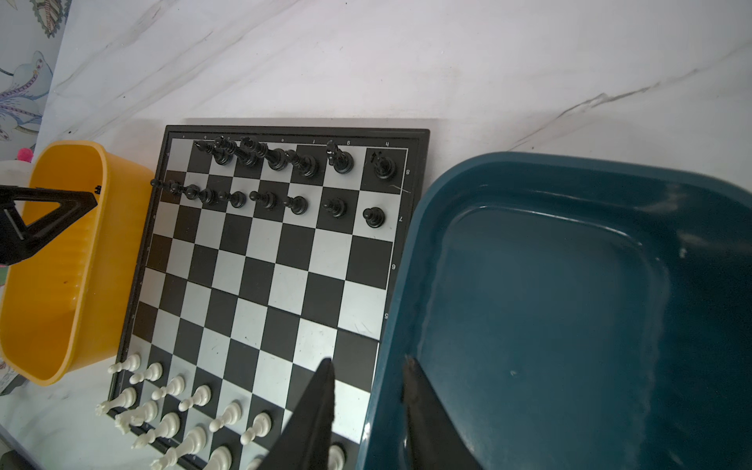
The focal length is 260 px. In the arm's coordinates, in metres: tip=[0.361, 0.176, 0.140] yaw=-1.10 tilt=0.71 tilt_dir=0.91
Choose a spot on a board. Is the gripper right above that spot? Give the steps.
Board: at (262, 289)
Going straight down, the gripper lands at: (403, 329)
Error right in the image ≈ -0.138 m
Error up in the image ≈ 0.018 m
Image right, in the arm's axes = (cos(yaw), sin(yaw)) = (cos(-1.10), sin(-1.10)) = (0.454, -0.891)
Image up, in the arm's axes = (-sin(yaw), cos(yaw)) = (0.891, 0.454)
Move = error right × image right + error up × image up = -0.138 × (0.454, -0.891) + 0.018 × (0.891, 0.454) = (-0.047, 0.131) m
Goal = tip + move = (0.361, 0.176) + (-0.047, 0.131) = (0.314, 0.307) m
Length of the move = √((-0.047)² + 0.131²) = 0.139 m
Lined up (within 0.02 m)? 0.139 ≥ 0.02, so no
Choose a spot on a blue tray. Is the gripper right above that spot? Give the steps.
Blue tray: at (570, 317)
Going straight down, the gripper lands at: (403, 329)
Error right in the image ≈ 0.104 m
Error up in the image ≈ 0.003 m
Image right, in the arm's axes = (cos(yaw), sin(yaw)) = (cos(-1.10), sin(-1.10)) = (0.454, -0.891)
Image up, in the arm's axes = (-sin(yaw), cos(yaw)) = (0.891, 0.454)
Move = error right × image right + error up × image up = 0.104 × (0.454, -0.891) + 0.003 × (0.891, 0.454) = (0.050, -0.091) m
Goal = tip + move = (0.361, 0.176) + (0.050, -0.091) = (0.411, 0.085) m
Length of the move = √(0.050² + (-0.091)²) = 0.104 m
Lined up (within 0.02 m)? 0.104 ≥ 0.02, so no
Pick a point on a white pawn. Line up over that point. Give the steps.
White pawn: at (126, 398)
Going straight down, the gripper lands at: (403, 329)
Error right in the image ≈ -0.303 m
Error up in the image ≈ -0.090 m
Image right, in the arm's axes = (cos(yaw), sin(yaw)) = (cos(-1.10), sin(-1.10)) = (0.454, -0.891)
Image up, in the arm's axes = (-sin(yaw), cos(yaw)) = (0.891, 0.454)
Move = error right × image right + error up × image up = -0.303 × (0.454, -0.891) + (-0.090) × (0.891, 0.454) = (-0.218, 0.229) m
Goal = tip + move = (0.361, 0.176) + (-0.218, 0.229) = (0.143, 0.405) m
Length of the move = √((-0.218)² + 0.229²) = 0.316 m
Lined up to begin with (within 0.02 m)? 0.316 ≥ 0.02, so no
